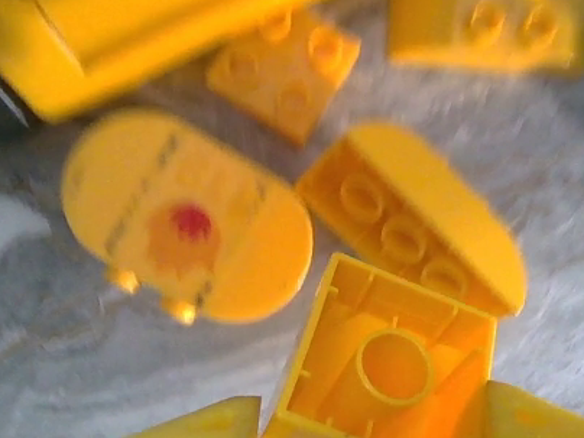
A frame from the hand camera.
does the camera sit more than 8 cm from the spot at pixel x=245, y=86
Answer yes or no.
yes

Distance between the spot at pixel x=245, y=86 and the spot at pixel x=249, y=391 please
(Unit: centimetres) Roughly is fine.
9

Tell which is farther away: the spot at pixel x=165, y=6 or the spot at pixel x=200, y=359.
spot at pixel x=200, y=359

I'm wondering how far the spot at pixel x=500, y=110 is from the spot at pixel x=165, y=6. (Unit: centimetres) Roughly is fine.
10

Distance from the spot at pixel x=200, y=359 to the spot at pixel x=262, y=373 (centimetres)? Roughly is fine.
2

